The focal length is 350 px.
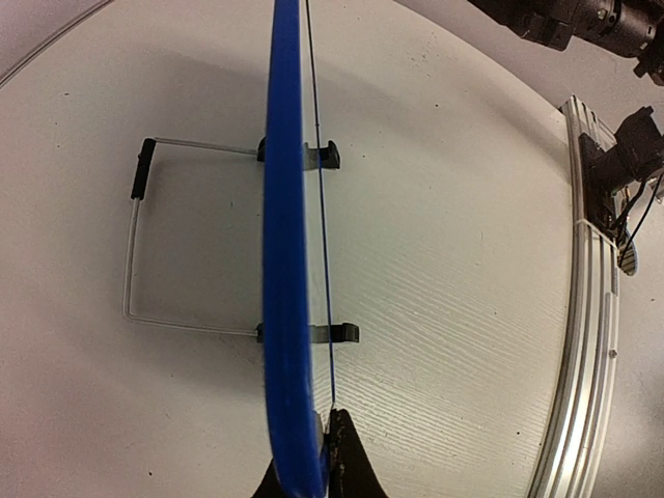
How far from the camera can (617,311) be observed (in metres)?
0.35

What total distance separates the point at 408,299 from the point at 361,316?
47mm

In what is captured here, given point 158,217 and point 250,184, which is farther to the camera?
point 250,184

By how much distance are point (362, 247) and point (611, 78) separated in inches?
23.80

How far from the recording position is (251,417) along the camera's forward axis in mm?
225

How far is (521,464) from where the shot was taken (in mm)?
256

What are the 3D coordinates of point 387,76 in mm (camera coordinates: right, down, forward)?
(81, -208, 405)

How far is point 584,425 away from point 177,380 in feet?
1.33

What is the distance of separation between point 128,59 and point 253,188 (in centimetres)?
22.5

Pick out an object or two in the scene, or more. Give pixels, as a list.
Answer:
- bent wire stand (143,170)

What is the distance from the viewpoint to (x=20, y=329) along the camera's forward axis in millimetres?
196

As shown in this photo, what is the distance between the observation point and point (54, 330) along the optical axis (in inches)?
8.11

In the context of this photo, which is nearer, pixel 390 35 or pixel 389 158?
pixel 389 158

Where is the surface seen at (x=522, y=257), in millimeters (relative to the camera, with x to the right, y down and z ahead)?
(221, 17, 349)

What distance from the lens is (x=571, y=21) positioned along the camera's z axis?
0.461ft

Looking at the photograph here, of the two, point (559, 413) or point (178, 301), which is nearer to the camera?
point (178, 301)

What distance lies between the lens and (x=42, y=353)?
19.6 centimetres

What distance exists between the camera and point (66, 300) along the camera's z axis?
0.22 meters
